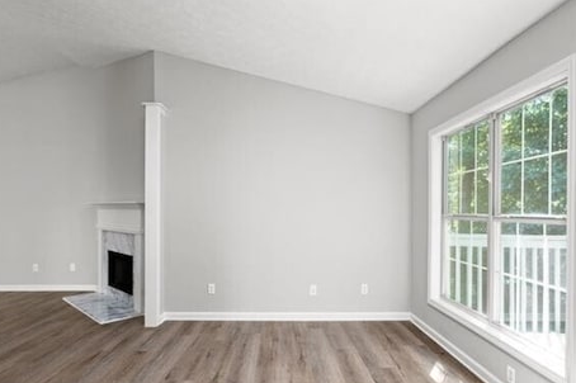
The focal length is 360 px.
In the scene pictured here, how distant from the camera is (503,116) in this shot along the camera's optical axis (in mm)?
2815

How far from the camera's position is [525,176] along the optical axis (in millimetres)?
2533

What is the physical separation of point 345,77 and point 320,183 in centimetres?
123

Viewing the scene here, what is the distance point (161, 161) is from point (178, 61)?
1.29 meters

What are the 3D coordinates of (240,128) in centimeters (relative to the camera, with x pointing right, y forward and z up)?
(-59, 445, 76)

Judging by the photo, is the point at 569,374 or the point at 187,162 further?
the point at 187,162

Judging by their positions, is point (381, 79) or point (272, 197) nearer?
point (381, 79)

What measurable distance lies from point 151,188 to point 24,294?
10.4 feet

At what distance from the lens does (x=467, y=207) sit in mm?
3350

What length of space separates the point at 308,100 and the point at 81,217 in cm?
403

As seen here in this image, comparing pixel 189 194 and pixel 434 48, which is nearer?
pixel 434 48

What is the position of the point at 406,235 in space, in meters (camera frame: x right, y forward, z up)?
(1.47, 4.40, -0.55)

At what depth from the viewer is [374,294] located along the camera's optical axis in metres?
4.31

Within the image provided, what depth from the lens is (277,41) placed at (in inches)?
139

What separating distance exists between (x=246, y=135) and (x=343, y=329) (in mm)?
2564

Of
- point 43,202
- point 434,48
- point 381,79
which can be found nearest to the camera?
point 434,48

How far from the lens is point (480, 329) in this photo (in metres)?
2.75

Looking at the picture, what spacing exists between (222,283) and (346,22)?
3.06m

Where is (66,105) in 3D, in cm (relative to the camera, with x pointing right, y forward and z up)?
(-350, 573, 133)

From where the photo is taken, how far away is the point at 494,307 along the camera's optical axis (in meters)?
2.73

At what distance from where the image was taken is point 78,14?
4005 millimetres

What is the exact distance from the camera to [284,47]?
142 inches

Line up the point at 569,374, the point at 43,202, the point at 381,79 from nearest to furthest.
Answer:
the point at 569,374, the point at 381,79, the point at 43,202
